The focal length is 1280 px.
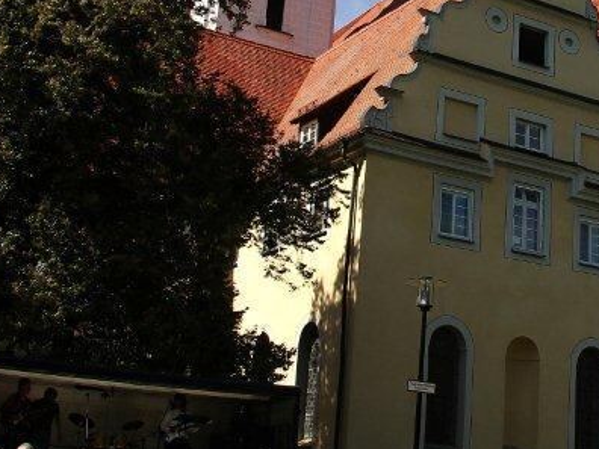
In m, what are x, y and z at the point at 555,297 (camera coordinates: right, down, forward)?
(5.26, 1.51, 26.20)

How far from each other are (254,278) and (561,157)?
25.0 feet

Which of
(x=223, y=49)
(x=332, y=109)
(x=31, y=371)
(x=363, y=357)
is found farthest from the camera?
(x=223, y=49)

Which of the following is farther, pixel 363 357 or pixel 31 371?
pixel 363 357

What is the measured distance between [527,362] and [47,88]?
11.0m

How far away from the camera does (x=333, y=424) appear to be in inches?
946

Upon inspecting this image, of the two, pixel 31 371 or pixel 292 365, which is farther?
pixel 292 365

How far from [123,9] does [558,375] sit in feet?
37.0

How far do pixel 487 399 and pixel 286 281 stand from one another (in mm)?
4675

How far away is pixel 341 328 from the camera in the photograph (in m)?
24.4

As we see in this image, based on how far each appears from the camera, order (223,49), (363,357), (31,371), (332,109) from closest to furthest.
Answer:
(31,371) < (363,357) < (332,109) < (223,49)

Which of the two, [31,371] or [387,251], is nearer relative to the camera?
[31,371]

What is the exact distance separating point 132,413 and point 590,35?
13189mm

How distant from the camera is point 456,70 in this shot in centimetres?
2620

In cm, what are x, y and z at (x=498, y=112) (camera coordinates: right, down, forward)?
(415, -233, 2659)

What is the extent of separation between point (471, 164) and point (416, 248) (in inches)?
87.8

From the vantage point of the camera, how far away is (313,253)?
2637cm

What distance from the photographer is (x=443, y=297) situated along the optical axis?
2493cm

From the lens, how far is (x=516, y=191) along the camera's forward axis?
26387mm

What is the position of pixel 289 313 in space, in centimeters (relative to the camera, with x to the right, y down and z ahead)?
(-18, 185, 2729)

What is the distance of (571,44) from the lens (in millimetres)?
27837

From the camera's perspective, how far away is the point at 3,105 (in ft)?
69.8

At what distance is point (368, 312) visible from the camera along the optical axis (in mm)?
24101
